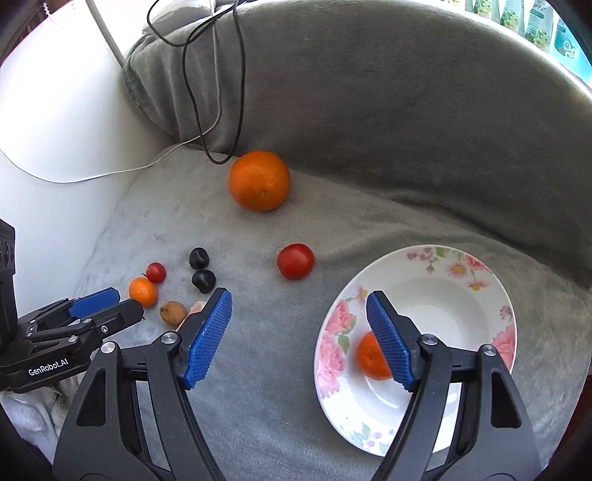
Query: Sliding the brown fruit seen at x=173, y=311 straight sideways in the image until it meets the larger red tomato seen at x=296, y=258, which direction would it travel: left or right?
1: right
2: left
Result: 1
Query: For someone facing the lens head-on, which arm, left or right, would have to reach across their body to touch the brown fruit seen at x=173, y=311?
1: left
2: right
Result: 1
